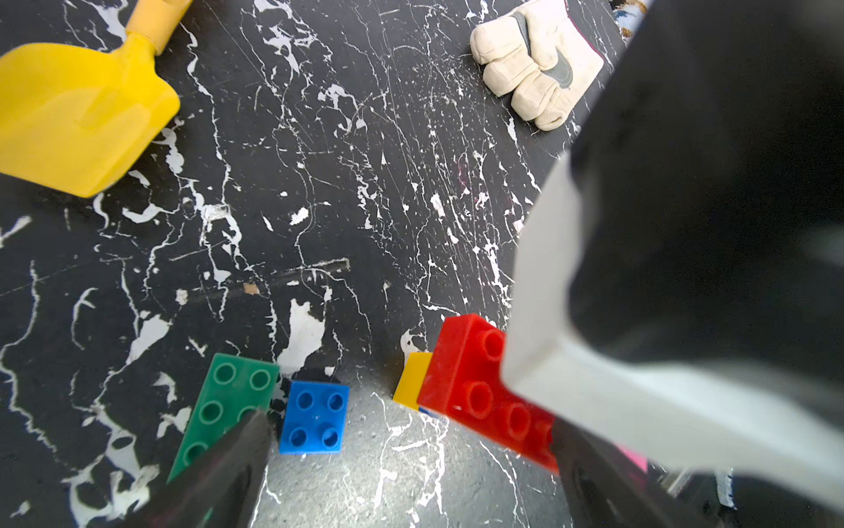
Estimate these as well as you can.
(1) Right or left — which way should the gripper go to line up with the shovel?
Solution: left
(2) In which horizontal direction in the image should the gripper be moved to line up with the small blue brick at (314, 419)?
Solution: left
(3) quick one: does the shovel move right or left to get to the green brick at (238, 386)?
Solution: right
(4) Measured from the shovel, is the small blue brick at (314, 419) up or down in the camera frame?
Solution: down
